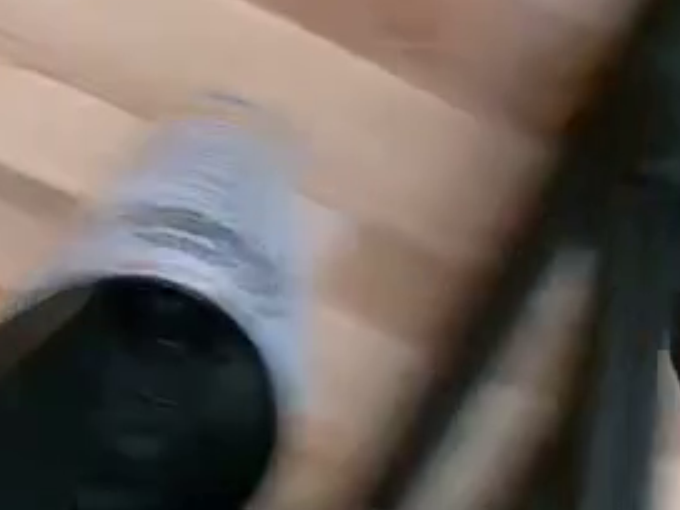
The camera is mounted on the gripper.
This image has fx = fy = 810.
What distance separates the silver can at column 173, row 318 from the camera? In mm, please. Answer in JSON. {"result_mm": 135}
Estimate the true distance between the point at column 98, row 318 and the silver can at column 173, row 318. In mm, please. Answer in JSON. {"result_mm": 34}
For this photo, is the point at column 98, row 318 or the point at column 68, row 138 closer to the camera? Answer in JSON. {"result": "point at column 98, row 318"}
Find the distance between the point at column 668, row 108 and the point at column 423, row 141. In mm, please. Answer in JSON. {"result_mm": 82}
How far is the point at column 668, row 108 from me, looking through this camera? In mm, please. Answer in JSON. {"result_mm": 268}
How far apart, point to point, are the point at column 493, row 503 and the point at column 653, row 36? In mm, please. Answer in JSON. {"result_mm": 186}
